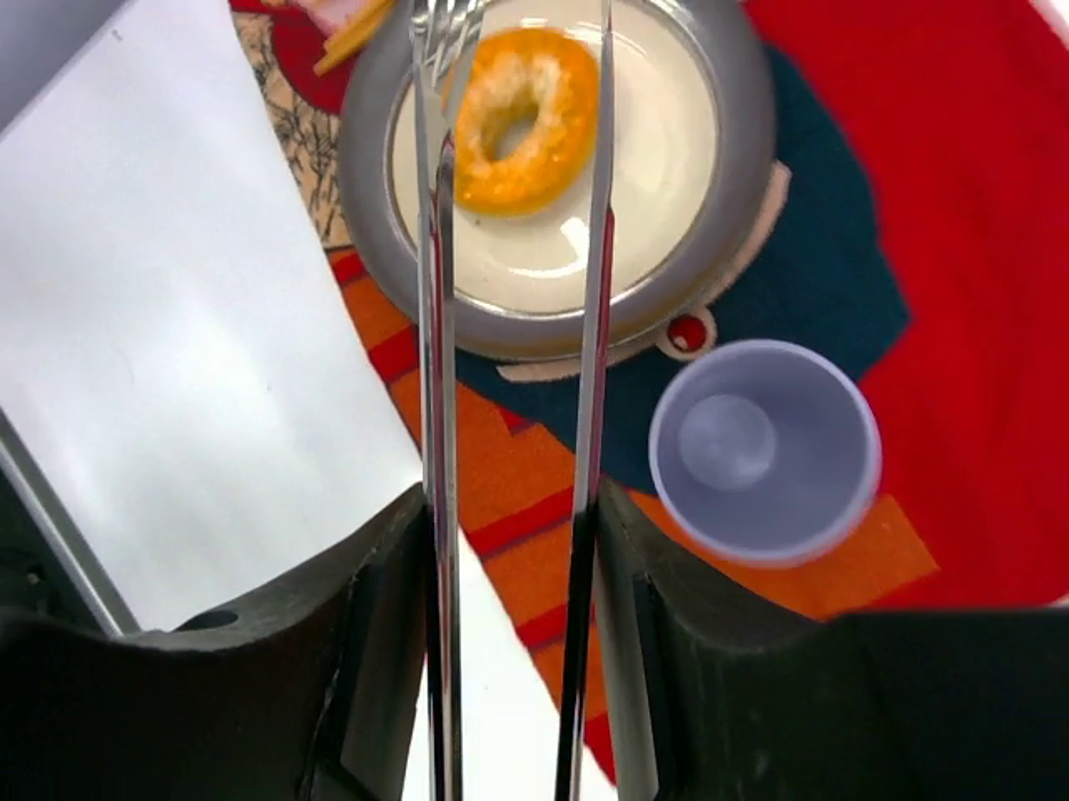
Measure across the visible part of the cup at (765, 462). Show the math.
True size ~ 8.0 cm
Edge pixels: (765, 341), (765, 564)
Size in the image = 564 - 341 = 223 px
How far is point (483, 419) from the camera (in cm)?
35.7
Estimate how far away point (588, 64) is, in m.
0.315
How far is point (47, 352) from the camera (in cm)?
42.4
